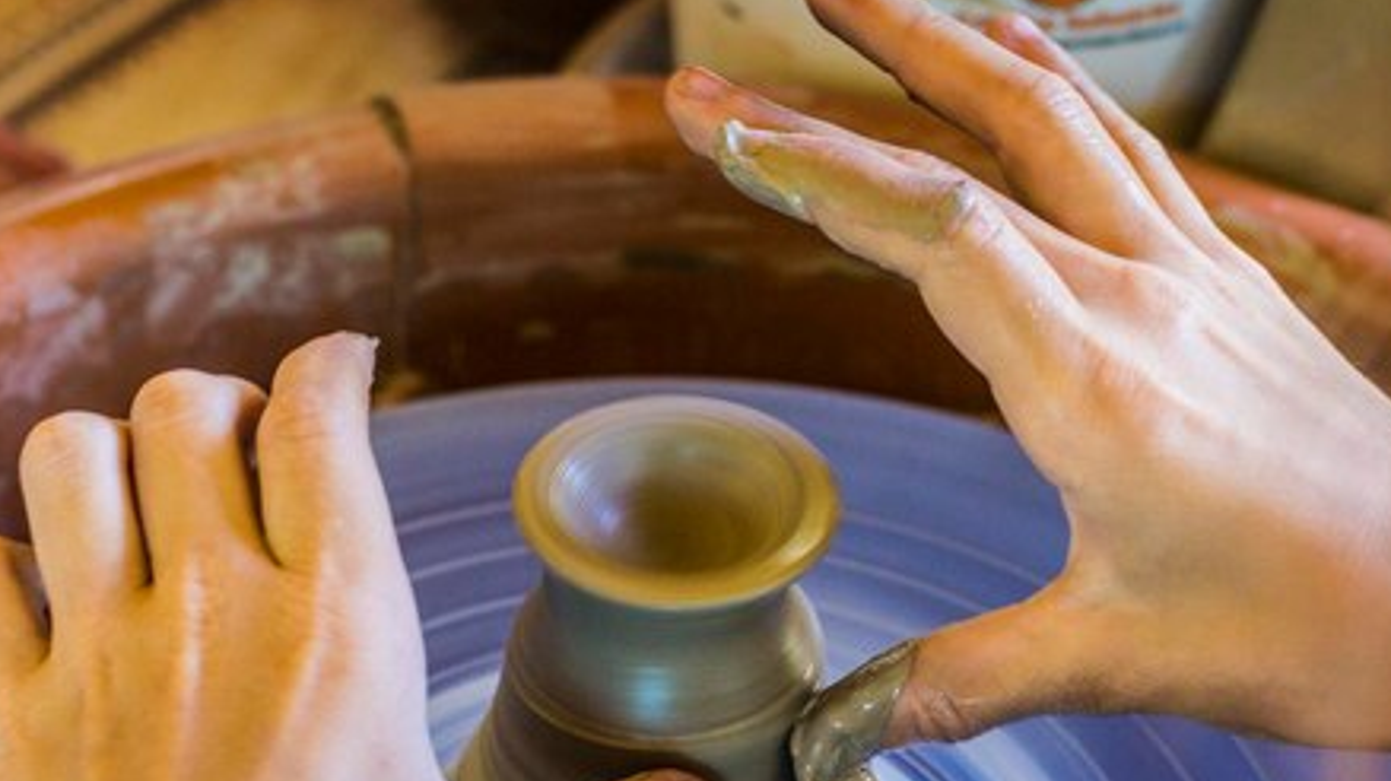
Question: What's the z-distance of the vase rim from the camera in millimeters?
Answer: 686

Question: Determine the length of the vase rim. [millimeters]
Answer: 65

